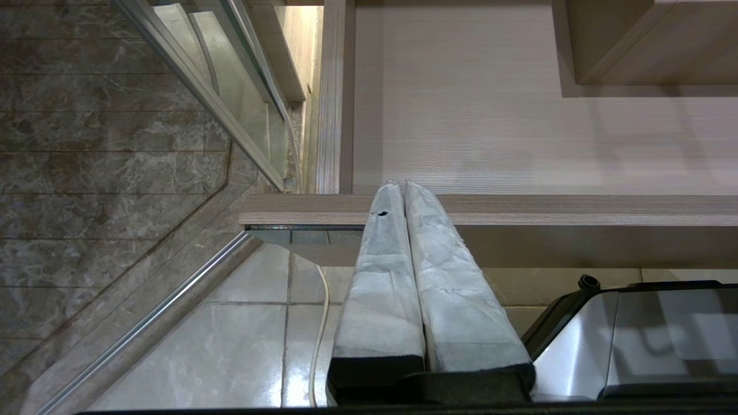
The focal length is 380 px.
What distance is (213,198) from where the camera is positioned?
0.574 m

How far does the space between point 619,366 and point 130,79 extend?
30.48 inches

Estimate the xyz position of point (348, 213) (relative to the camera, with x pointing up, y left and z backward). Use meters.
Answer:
(-0.001, 0.010, -0.190)

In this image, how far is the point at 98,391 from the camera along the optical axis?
52.3 centimetres

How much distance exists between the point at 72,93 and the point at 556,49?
0.722 m

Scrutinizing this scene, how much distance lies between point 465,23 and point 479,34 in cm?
1.9

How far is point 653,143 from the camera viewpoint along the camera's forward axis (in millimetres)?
370

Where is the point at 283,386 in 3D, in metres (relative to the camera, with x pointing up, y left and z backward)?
(-0.244, 0.117, -0.526)

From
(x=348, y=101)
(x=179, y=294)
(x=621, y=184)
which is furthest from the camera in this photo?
(x=179, y=294)

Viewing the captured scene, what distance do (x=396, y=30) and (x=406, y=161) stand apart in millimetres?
148

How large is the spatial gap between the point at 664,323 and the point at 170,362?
59.5cm

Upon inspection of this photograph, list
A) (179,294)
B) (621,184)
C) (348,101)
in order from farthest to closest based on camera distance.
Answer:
1. (179,294)
2. (621,184)
3. (348,101)

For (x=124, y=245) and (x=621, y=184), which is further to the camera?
(x=124, y=245)

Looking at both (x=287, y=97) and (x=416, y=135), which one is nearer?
(x=416, y=135)

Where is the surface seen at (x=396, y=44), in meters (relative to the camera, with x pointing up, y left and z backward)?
(0.177, -0.030, -0.399)

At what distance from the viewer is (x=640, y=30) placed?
30.7cm

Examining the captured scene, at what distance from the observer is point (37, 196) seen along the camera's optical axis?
58.1 cm

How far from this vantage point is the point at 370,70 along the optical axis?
1.289ft

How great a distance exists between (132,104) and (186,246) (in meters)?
0.263

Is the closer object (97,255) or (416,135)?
(416,135)

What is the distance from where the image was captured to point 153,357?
537 millimetres

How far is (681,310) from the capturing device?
0.347 m

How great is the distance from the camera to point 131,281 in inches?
21.58
